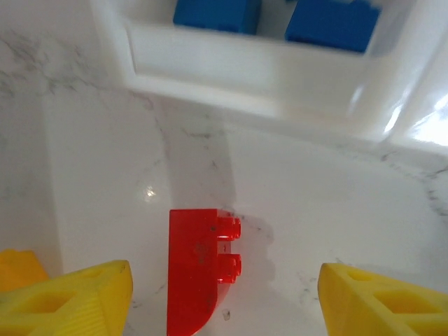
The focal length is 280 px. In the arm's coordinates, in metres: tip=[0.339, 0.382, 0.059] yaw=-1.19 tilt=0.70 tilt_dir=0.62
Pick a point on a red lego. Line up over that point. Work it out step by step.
Red lego: at (200, 273)
Going straight down, the gripper lands at: (230, 273)
Error right in the image ~ -0.010 m
Error up in the image ~ 0.001 m
Image right, in the arm's axes = (cos(yaw), sin(yaw)) = (cos(-1.19), sin(-1.19)) = (0.372, -0.928)
Image up, in the arm's axes = (-sin(yaw), cos(yaw)) = (0.928, 0.372)
Move = error right * image right + error up * image up = -0.010 * (0.372, -0.928) + 0.001 * (0.928, 0.372) = (-0.003, 0.010) m
Target = tip + move = (0.339, 0.382) + (-0.003, 0.010) = (0.336, 0.392) m
Distance to move = sqrt((-0.003)**2 + 0.010**2) = 0.010 m
Lined up already (within 0.02 m)? 0.010 < 0.02, so yes
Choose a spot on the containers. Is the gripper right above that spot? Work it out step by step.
Containers: at (245, 66)
Going straight down, the gripper lands at: (230, 273)
Error right in the image ~ 0.009 m
Error up in the image ~ 0.075 m
Image right, in the arm's axes = (cos(yaw), sin(yaw)) = (cos(-1.19), sin(-1.19)) = (0.372, -0.928)
Image up, in the arm's axes = (-sin(yaw), cos(yaw)) = (0.928, 0.372)
Move = error right * image right + error up * image up = 0.009 * (0.372, -0.928) + 0.075 * (0.928, 0.372) = (0.073, 0.020) m
Target = tip + move = (0.339, 0.382) + (0.073, 0.020) = (0.412, 0.402) m
Distance to move = sqrt(0.073**2 + 0.020**2) = 0.076 m
Lined up (within 0.02 m)? 0.076 >= 0.02, so no
